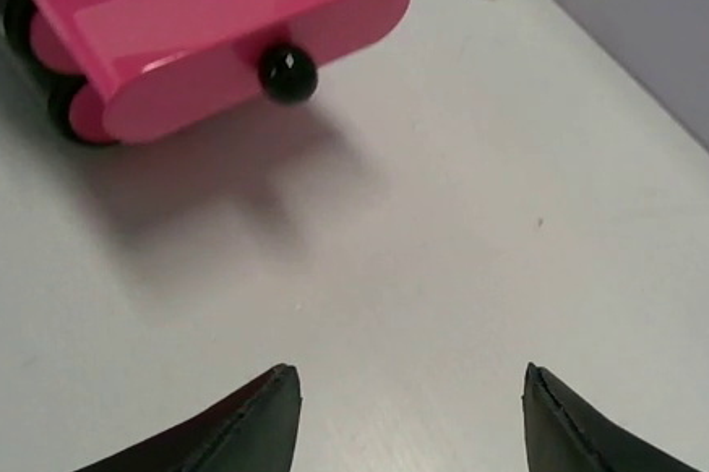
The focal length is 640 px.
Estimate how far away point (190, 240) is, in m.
0.409
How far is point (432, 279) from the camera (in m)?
0.416
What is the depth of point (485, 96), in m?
0.510
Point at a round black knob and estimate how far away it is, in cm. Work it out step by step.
Pixel: (286, 67)
Edges: (260, 74), (317, 74)
Apparent span = 317 − 260 = 57 px
Actual span ≈ 2.8 cm
Distance from the camera = focal length × actual span ÷ apparent span = 640 × 2.8 ÷ 57 = 31.4 cm
